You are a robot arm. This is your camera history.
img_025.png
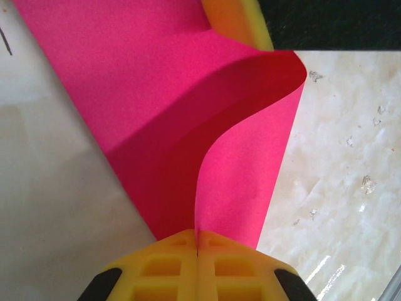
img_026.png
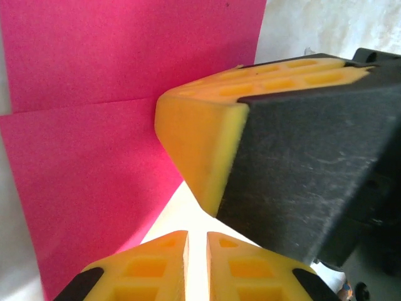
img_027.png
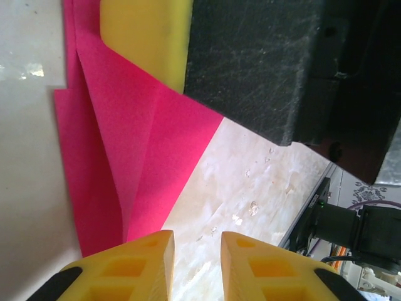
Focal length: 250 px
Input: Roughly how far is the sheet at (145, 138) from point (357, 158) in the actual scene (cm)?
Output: 8.1 centimetres
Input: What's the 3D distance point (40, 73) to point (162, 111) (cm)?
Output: 5.2 centimetres
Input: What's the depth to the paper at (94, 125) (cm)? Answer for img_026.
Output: 7.7 centimetres
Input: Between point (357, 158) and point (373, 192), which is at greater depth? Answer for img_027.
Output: Point (373, 192)
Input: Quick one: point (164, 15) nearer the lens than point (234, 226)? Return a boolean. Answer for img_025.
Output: True
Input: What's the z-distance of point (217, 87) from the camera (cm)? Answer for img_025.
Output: 10.7 centimetres
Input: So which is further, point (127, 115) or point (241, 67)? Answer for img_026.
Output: Point (241, 67)
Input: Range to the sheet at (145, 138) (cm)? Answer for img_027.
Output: 11.0 centimetres
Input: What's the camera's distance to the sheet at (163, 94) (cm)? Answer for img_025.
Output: 9.5 centimetres
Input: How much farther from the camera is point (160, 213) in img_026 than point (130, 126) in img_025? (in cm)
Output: 2.2 centimetres
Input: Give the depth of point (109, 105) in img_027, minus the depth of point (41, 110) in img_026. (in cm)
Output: 2.8 centimetres
